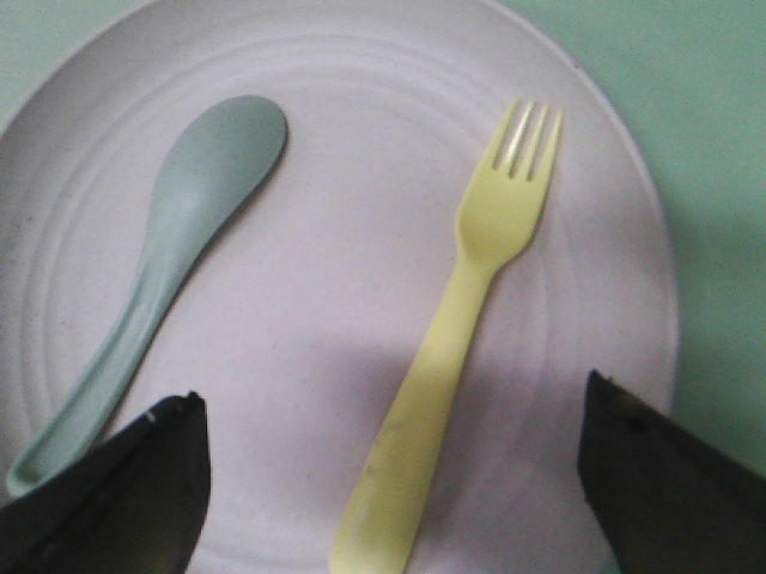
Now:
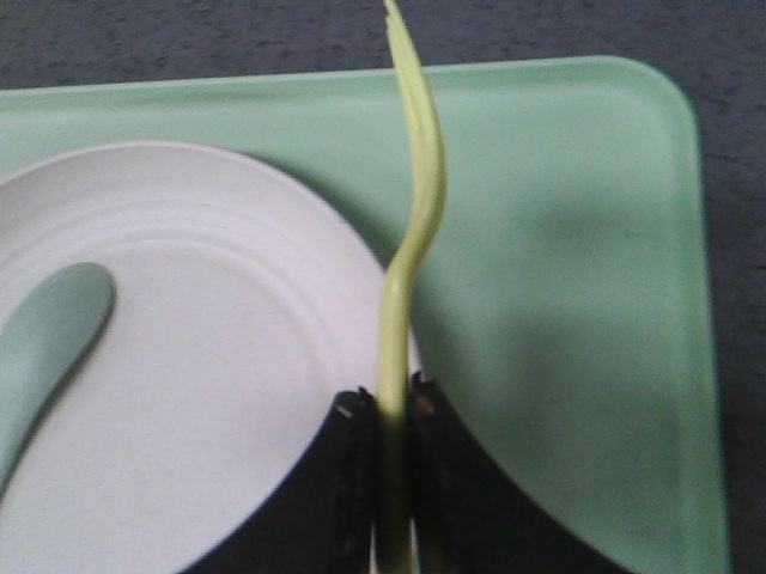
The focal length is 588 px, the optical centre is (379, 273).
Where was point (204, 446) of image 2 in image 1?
[377, 301]
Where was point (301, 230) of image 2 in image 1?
[510, 77]
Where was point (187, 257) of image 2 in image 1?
[366, 103]
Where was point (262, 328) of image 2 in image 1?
[447, 185]
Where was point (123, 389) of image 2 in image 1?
[291, 233]
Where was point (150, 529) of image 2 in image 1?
[315, 378]
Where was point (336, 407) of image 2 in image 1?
on the gripper
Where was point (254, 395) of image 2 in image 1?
[435, 254]
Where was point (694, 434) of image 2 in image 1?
out of view
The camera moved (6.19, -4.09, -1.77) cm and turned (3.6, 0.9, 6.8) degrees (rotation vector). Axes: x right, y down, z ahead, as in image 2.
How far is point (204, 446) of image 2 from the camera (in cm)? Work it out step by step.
Match in image 1: (377, 301)
Lens distortion: small
With the camera's turn undone = (377, 301) rotated by (-3.6, -0.9, -6.8) degrees = (373, 339)
Disparity in x = 373 - 204 = 169 px
Pixels from centre = 373 - 379 = -6 px
Depth = (focal length × move right - pixels from centre × move ahead) / disparity = (588 × 6.19 - (-6) × (-1.77)) / 169 = (3639.72 - 10.62) / 169 = 3629.1 / 169 = 21.5 cm
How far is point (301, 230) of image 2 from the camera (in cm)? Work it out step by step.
Match in image 1: (510, 77)
Lens distortion: small
With the camera's turn undone = (510, 77) rotated by (-3.6, -0.9, -6.8) degrees = (477, 105)
Disparity in x = 477 - 301 = 176 px
Pixels from centre = 477 - 379 = 98 px
Depth = (focal length × move right - pixels from centre × move ahead) / disparity = (588 × 6.19 - 98 × (-1.77)) / 176 = (3639.72 - (-173.46)) / 176 = 3813.18 / 176 = 21.7 cm
